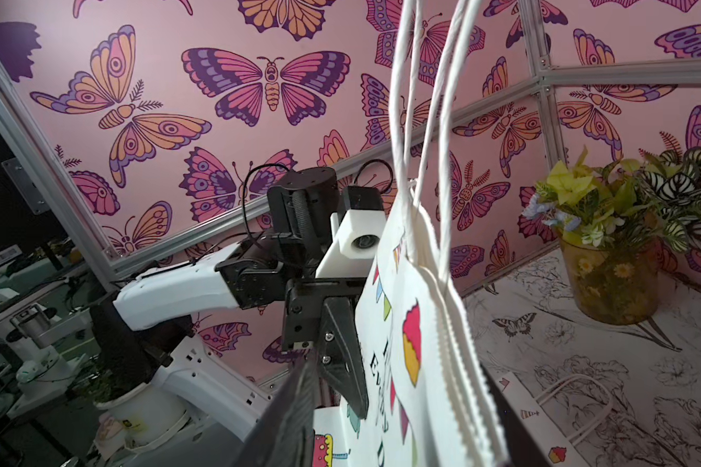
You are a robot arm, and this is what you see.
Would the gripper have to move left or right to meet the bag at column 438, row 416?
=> right
